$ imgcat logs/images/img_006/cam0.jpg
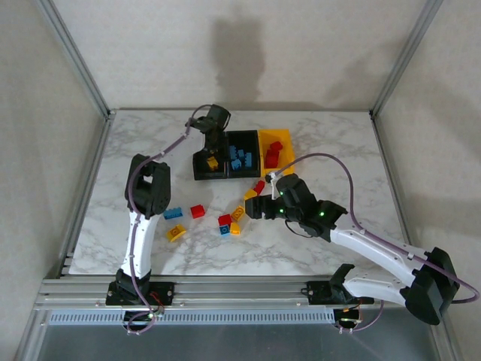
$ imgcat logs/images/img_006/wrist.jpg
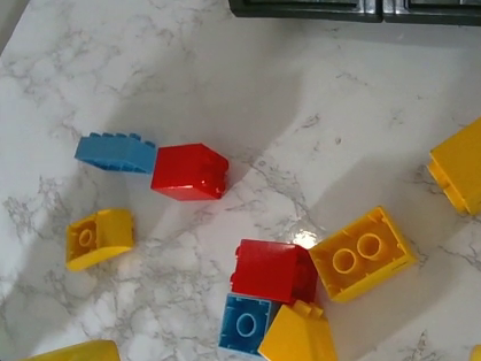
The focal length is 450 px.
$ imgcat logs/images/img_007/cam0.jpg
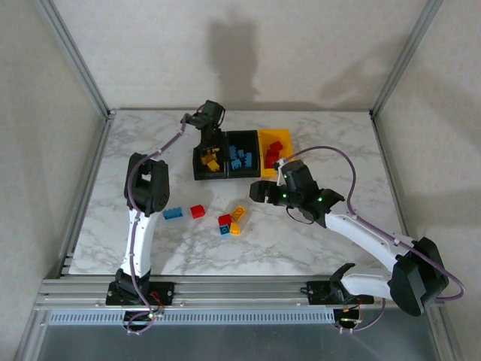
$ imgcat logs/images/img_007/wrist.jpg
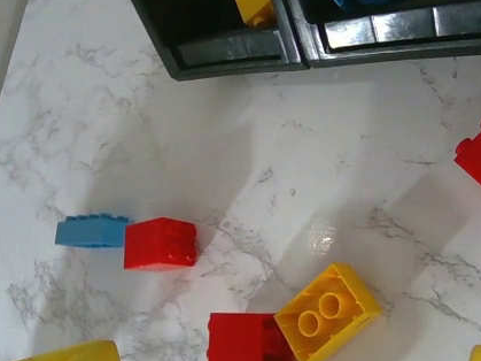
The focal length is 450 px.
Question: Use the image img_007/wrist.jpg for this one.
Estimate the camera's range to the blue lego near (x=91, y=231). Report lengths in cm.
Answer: 36.3 cm

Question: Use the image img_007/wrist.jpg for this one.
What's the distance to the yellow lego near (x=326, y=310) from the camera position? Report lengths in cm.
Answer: 23.0 cm

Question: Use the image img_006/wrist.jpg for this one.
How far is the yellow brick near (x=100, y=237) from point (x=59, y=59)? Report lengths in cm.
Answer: 25.4 cm

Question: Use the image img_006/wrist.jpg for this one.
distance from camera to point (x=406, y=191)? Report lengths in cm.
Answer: 25.2 cm

